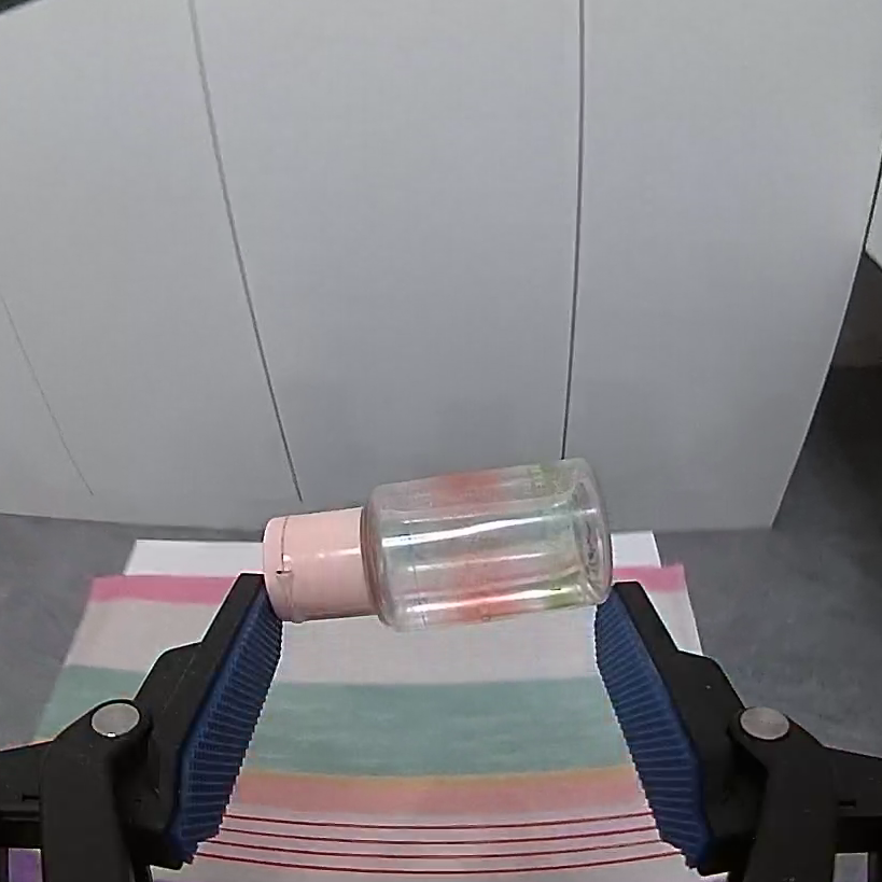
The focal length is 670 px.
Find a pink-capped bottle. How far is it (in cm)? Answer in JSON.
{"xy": [480, 546], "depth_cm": 11.9}
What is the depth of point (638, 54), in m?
0.672
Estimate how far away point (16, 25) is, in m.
0.653
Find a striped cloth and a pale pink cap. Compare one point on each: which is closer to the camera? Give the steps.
Striped cloth: at (438, 856), depth ≈ 40.5 cm
Pale pink cap: at (312, 556), depth ≈ 11.1 cm
Comparison: 11.1 < 40.5
Closer to the camera: pale pink cap
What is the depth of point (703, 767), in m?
0.067
